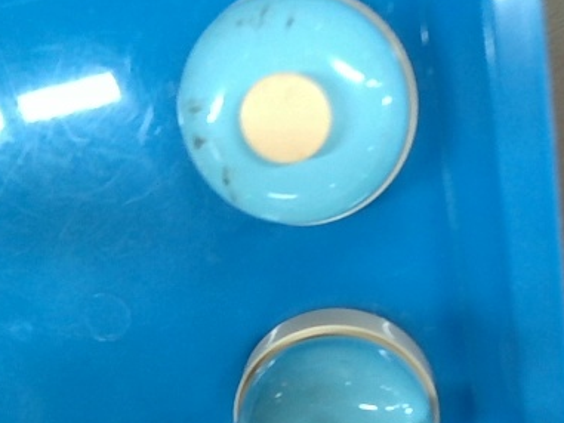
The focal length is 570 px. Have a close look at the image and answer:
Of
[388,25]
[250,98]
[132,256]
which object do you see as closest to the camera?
[250,98]

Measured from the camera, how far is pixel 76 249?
0.615 ft

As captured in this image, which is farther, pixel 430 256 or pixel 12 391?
pixel 12 391

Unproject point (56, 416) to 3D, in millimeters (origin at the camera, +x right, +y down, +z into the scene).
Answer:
(-75, 69, 202)

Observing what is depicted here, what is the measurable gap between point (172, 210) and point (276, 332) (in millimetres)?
49

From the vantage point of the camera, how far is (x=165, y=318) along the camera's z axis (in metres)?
0.188

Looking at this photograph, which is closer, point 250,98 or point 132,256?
point 250,98

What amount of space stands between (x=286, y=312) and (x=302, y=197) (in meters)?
0.056

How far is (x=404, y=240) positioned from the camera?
171 millimetres

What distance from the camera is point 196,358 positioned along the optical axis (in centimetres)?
19.0

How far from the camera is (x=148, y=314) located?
18.9cm

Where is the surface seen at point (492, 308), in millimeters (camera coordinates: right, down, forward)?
(59, 27, 155)

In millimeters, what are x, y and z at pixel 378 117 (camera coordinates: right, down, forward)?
(23, -22, 135)

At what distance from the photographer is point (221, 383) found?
0.191m

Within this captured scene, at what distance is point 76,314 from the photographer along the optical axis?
192 millimetres

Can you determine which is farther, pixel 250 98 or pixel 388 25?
pixel 388 25

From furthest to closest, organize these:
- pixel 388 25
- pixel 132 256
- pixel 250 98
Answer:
pixel 132 256, pixel 388 25, pixel 250 98

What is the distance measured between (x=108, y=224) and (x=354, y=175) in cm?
8.5

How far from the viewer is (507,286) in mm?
144

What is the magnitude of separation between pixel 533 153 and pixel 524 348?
0.052 m

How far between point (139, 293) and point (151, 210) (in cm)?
2.7

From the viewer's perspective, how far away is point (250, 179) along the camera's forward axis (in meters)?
0.138

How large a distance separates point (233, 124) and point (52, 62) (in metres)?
0.073
